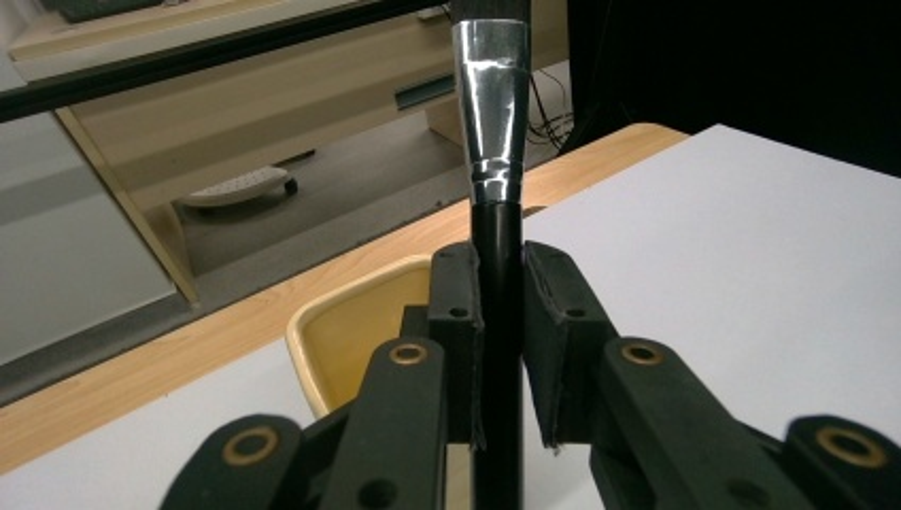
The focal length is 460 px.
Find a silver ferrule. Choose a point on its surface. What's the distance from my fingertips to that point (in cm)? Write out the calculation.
Where the fingertips would meet: pixel (490, 285), depth ≈ 11.4 cm
Silver ferrule: pixel (491, 52), depth ≈ 9.4 cm
Forward = object depth − fingertip depth = 9.4 − 11.4 = -2.0 cm
Right of the fingertips ≈ -0.1 cm
Down from the fingertips ≈ -4.9 cm
Straight-line distance = √(forward² + right² + down²) = √((-2.0)² + (-0.1)² + (-4.9)²) = 5.3 cm
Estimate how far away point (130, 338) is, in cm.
127.8
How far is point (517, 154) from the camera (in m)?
0.092
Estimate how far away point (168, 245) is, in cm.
140.7
